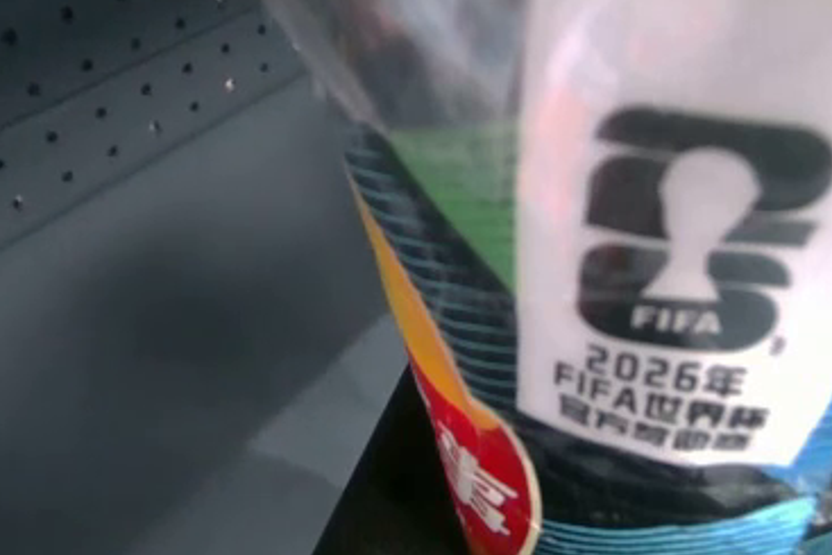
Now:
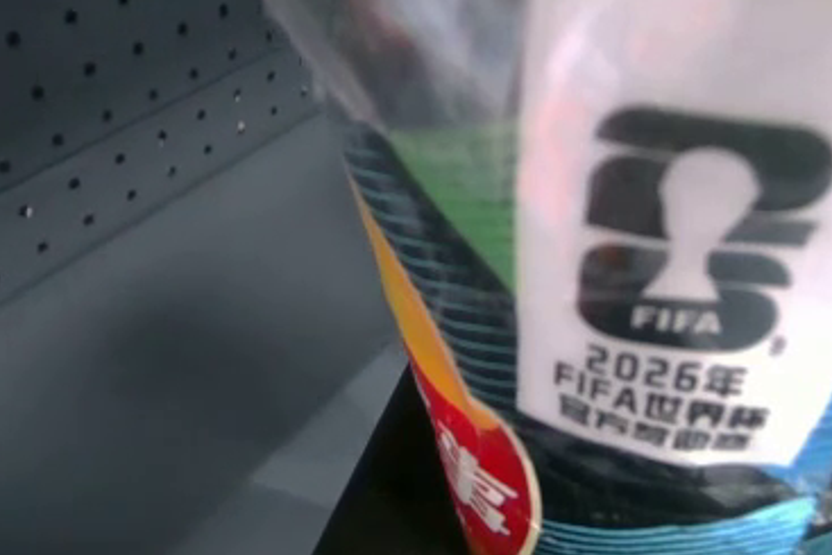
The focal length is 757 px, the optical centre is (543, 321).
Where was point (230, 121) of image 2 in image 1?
[217, 77]
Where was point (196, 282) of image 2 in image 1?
[182, 244]
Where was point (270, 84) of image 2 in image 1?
[261, 39]
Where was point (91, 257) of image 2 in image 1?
[71, 216]
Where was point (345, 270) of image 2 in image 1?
[339, 236]
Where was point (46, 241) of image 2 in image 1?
[22, 198]
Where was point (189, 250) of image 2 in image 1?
[175, 211]
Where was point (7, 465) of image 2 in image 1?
out of view
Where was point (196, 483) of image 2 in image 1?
[182, 456]
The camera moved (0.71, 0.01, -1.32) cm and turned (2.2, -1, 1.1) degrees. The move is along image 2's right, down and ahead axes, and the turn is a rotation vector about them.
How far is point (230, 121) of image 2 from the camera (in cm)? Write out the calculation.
Same point in image 1: (217, 77)
Lens distortion: small
Without the rotation = (217, 77) rotated by (-2.2, 1, -1.1) degrees = (232, 116)
Parallax in y = 116 − 121 = -5 px, too small to triangulate
Estimated depth ≈ 41.0 cm
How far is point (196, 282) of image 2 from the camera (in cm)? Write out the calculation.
Same point in image 1: (182, 244)
Lens distortion: small
Without the rotation = (182, 244) rotated by (-2.2, 1, -1.1) degrees = (198, 281)
Parallax in x = 198 − 196 = 2 px, too small to triangulate
Estimated depth ≈ 36.4 cm
